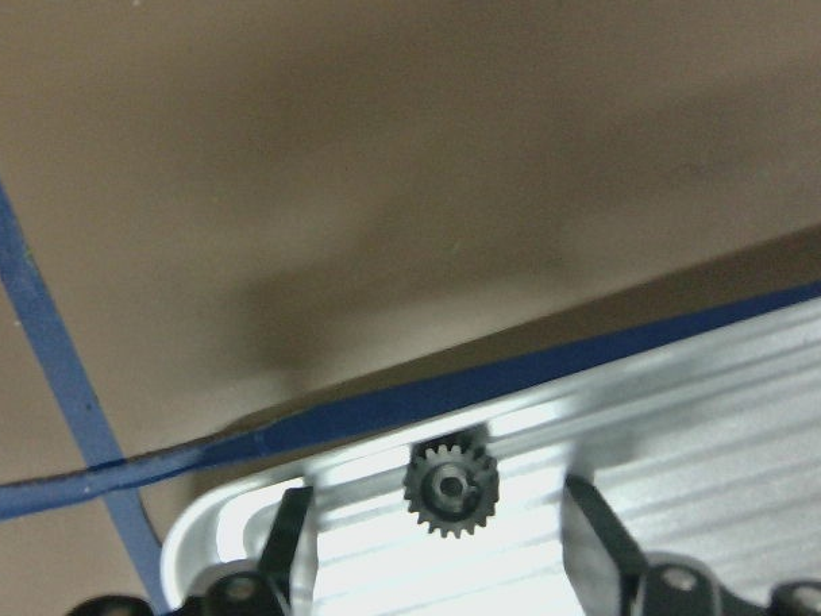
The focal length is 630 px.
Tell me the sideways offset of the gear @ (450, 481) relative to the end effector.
right by 2 millimeters

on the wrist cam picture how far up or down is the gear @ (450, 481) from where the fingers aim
up by 16 millimeters

